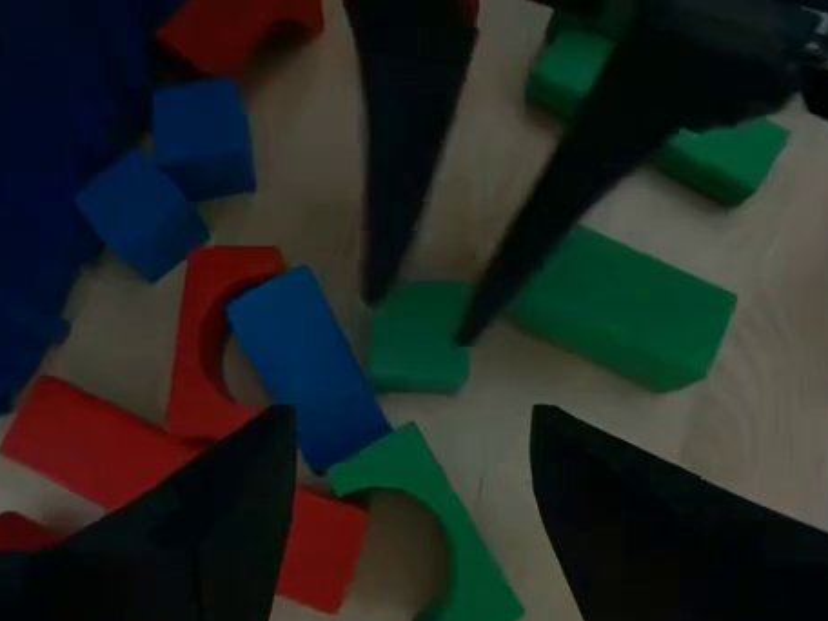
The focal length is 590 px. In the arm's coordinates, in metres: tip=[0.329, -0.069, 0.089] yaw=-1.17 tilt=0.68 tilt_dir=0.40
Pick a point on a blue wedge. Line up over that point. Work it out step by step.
Blue wedge: pixel (305, 362)
Spot straight below the gripper: (402, 468)
Error right in the picture: about -0.029 m
Error up in the picture: about 0.034 m
Picture right, in the arm's axes = (cos(yaw), sin(yaw)) = (cos(-1.17), sin(-1.17)) = (0.390, -0.921)
Picture up, in the arm's axes = (-sin(yaw), cos(yaw)) = (0.921, 0.390)
Move = error right * picture right + error up * picture up = -0.029 * (0.390, -0.921) + 0.034 * (0.921, 0.390) = (0.020, 0.040) m
Goal = tip + move = (0.329, -0.069) + (0.020, 0.040) = (0.349, -0.029) m
Length of the move = sqrt(0.020^2 + 0.040^2) = 0.045 m
Lined up already (within 0.02 m)? 0.045 >= 0.02, so no
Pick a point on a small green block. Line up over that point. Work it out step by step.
Small green block: pixel (418, 344)
Spot straight below the gripper: (402, 468)
Error right in the picture: about 0.006 m
Error up in the picture: about 0.037 m
Picture right, in the arm's axes = (cos(yaw), sin(yaw)) = (cos(-1.17), sin(-1.17)) = (0.390, -0.921)
Picture up, in the arm's axes = (-sin(yaw), cos(yaw)) = (0.921, 0.390)
Move = error right * picture right + error up * picture up = 0.006 * (0.390, -0.921) + 0.037 * (0.921, 0.390) = (0.036, 0.009) m
Goal = tip + move = (0.329, -0.069) + (0.036, 0.009) = (0.365, -0.060) m
Length of the move = sqrt(0.036^2 + 0.009^2) = 0.037 m
Lined up already (within 0.02 m)? 0.037 >= 0.02, so no
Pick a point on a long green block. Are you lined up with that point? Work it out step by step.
Long green block: pixel (623, 309)
Spot straight below the gripper: (402, 468)
Error right in the picture: about 0.068 m
Error up in the picture: about 0.045 m
Picture right, in the arm's axes = (cos(yaw), sin(yaw)) = (cos(-1.17), sin(-1.17)) = (0.390, -0.921)
Picture up, in the arm's axes = (-sin(yaw), cos(yaw)) = (0.921, 0.390)
Move = error right * picture right + error up * picture up = 0.068 * (0.390, -0.921) + 0.045 * (0.921, 0.390) = (0.068, -0.045) m
Goal = tip + move = (0.329, -0.069) + (0.068, -0.045) = (0.397, -0.114) m
Length of the move = sqrt(0.068^2 + (-0.045)^2) = 0.082 m
Lined up (within 0.02 m)? 0.082 >= 0.02, so no
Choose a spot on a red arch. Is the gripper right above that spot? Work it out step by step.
Red arch: pixel (206, 325)
Spot straight below the gripper: (402, 468)
Error right in the picture: about -0.060 m
Error up in the picture: about 0.044 m
Picture right, in the arm's axes = (cos(yaw), sin(yaw)) = (cos(-1.17), sin(-1.17)) = (0.390, -0.921)
Picture up, in the arm's axes = (-sin(yaw), cos(yaw)) = (0.921, 0.390)
Move = error right * picture right + error up * picture up = -0.060 * (0.390, -0.921) + 0.044 * (0.921, 0.390) = (0.017, 0.072) m
Goal = tip + move = (0.329, -0.069) + (0.017, 0.072) = (0.346, 0.003) m
Length of the move = sqrt(0.017^2 + 0.072^2) = 0.074 m
Lined up (within 0.02 m)? 0.074 >= 0.02, so no
